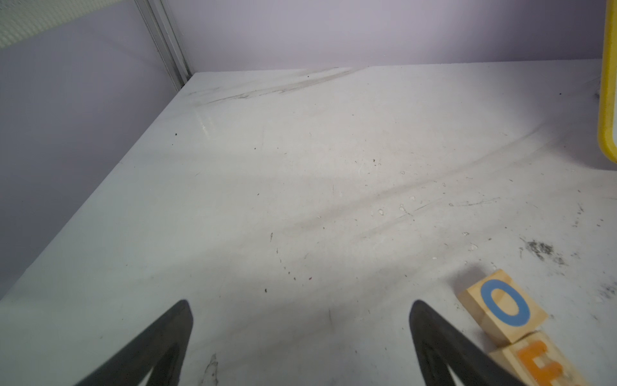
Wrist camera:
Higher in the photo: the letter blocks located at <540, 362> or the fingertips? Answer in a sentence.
The fingertips are higher in the photo.
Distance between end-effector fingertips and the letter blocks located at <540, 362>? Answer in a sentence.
The letter blocks located at <540, 362> lies roughly 12.7 centimeters from the fingertips.
